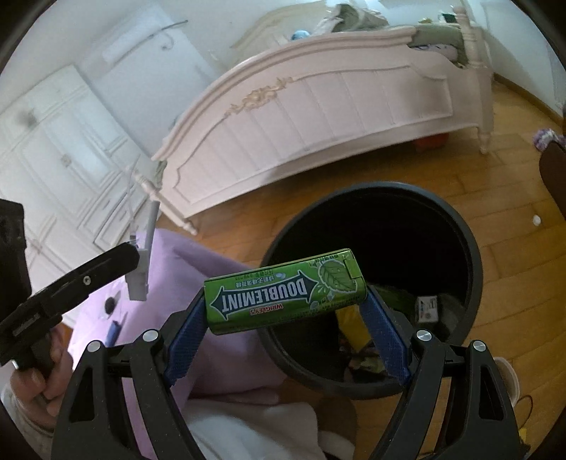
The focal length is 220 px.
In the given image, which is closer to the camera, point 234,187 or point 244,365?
point 244,365

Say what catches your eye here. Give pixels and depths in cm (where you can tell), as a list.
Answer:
- black trash bin (471,283)
- green Doublemint gum pack (283,292): 10.3 cm

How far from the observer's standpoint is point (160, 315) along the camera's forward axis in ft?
0.565

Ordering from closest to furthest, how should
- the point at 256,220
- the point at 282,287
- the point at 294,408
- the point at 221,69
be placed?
the point at 282,287 < the point at 294,408 < the point at 256,220 < the point at 221,69

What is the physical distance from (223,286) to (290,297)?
0.033m

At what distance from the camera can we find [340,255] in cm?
11.5

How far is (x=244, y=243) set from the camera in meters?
1.137

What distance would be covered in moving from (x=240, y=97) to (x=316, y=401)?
3.473 feet

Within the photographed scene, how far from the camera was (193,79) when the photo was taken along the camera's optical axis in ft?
7.064

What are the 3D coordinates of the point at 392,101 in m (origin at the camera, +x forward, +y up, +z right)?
(0.649, 0.515, 0.412)

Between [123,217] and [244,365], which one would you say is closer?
[244,365]

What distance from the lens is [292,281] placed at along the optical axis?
0.106 m

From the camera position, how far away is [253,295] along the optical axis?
0.102 metres

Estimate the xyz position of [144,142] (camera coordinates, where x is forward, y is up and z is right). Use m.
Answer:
(2.188, 1.199, -1.794)

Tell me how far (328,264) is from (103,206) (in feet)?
8.266

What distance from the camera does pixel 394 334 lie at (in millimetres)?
74

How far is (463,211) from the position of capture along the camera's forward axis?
60.0cm

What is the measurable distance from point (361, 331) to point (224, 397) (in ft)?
0.873
